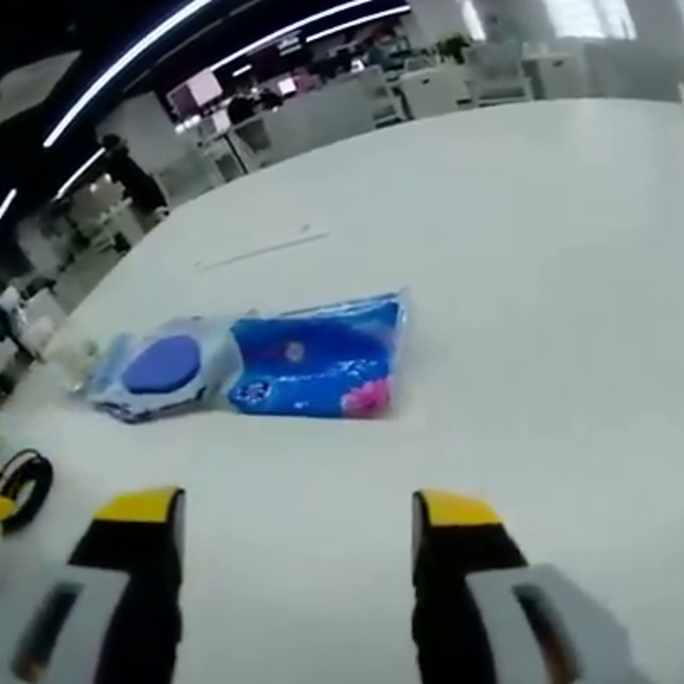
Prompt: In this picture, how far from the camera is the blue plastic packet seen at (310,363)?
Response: 10.2 inches from the camera.

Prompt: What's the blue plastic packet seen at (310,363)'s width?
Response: Best guess: 2.9 inches.

